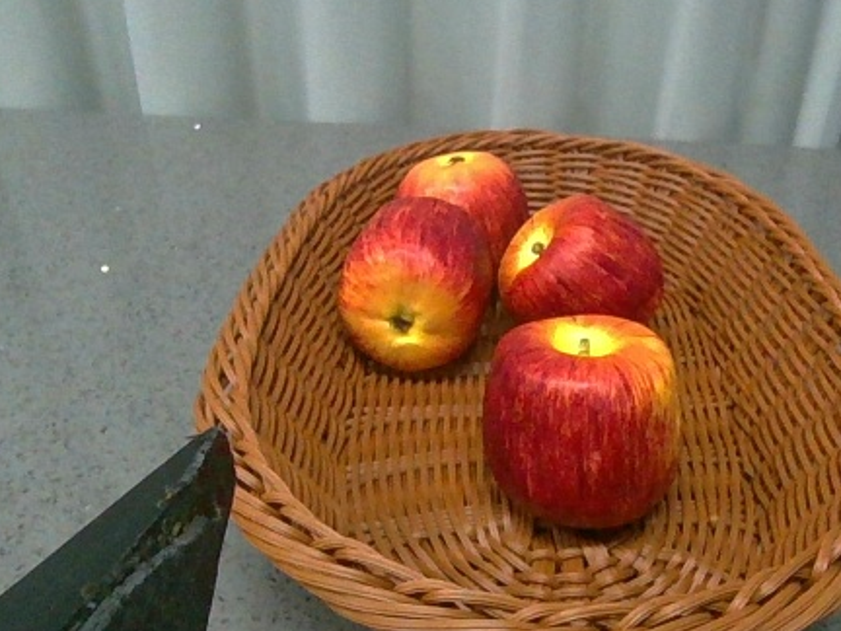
Operator: What forward advance puts the fingertips level with the red apple seen at 579,258?
Robot: ~7.9in
Operator: left/right distance from the fingertips to the apple basket seen at 370,499
Robot: 1.8in to the left
Operator: Hey, is the hand aimed at the red apple seen at 579,258 to within about 2in?
Robot: No
Operator: Find the distance between the apple basket seen at 370,499 and the camera.
Robot: ~10.8in
